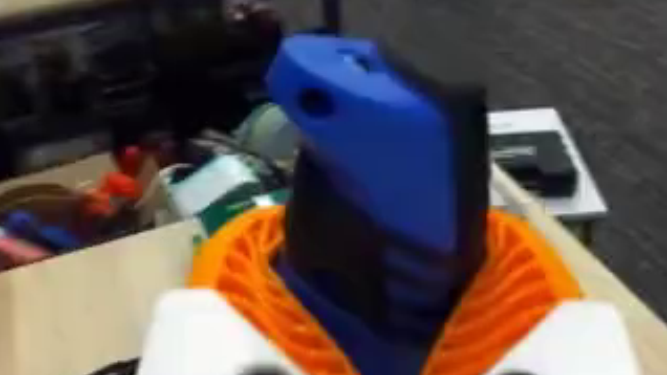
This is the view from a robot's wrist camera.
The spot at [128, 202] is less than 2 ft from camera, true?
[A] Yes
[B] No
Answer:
B
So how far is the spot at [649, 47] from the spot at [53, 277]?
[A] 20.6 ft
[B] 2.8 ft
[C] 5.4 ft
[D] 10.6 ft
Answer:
D
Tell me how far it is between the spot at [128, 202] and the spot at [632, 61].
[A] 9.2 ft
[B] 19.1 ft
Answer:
A
